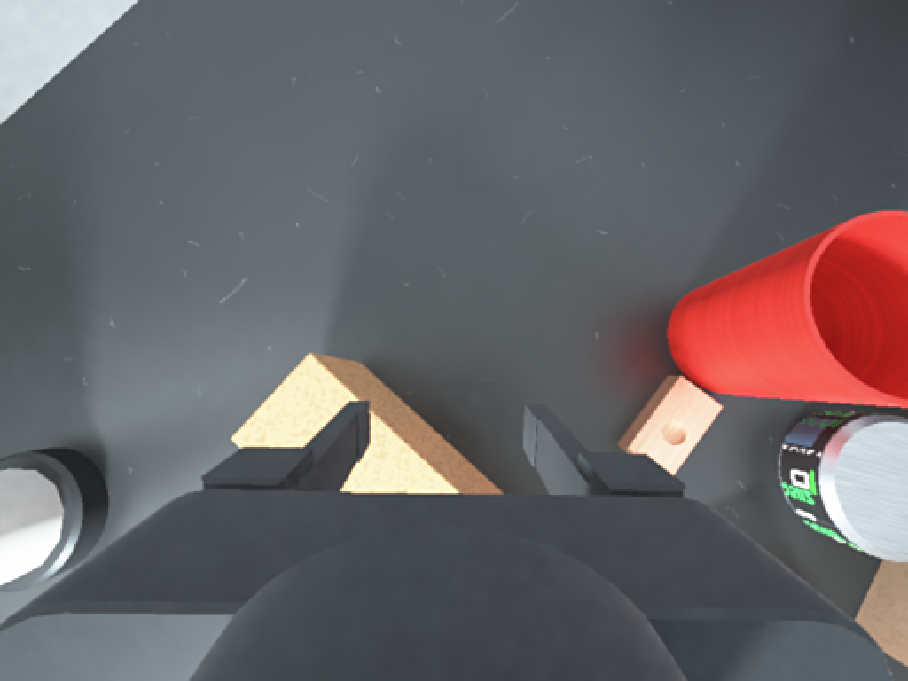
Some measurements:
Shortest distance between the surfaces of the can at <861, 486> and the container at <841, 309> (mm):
32 mm
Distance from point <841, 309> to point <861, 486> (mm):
106 mm
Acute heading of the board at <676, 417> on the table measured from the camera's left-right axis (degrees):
51°
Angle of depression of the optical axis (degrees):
83°
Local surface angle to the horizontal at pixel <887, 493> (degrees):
0°
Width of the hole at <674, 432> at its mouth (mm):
16 mm
